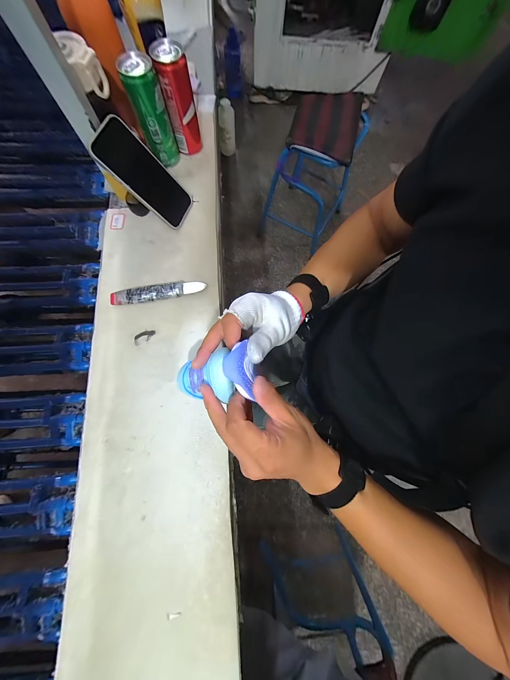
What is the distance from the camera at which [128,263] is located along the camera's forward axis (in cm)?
43.1

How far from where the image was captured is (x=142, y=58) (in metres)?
0.359

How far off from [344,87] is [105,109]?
1819 mm

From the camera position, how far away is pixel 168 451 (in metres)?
0.362

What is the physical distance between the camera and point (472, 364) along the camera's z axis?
18.6 cm

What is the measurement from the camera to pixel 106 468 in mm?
351

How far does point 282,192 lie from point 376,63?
2.980 feet

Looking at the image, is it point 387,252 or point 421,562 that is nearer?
point 421,562

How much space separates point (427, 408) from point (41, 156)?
0.931m

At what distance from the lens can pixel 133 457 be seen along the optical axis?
14.04 inches

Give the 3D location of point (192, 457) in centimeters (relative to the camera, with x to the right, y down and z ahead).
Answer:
(-9.8, 18.6, 36.3)

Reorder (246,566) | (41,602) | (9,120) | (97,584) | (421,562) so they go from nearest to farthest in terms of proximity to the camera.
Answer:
1. (421,562)
2. (97,584)
3. (41,602)
4. (9,120)
5. (246,566)

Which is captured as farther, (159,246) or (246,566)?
(246,566)

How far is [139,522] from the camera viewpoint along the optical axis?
33.7cm

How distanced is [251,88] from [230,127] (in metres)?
0.435

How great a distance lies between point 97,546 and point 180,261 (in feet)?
1.516

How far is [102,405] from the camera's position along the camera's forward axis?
0.372 m

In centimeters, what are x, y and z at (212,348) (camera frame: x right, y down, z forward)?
(-5.2, 1.0, 28.0)

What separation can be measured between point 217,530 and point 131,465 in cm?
16.1

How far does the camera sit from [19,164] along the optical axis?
554 mm

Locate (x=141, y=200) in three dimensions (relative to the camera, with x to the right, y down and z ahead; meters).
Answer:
(-0.196, -0.241, 0.398)

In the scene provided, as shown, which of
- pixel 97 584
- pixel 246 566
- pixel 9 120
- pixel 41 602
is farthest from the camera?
pixel 246 566
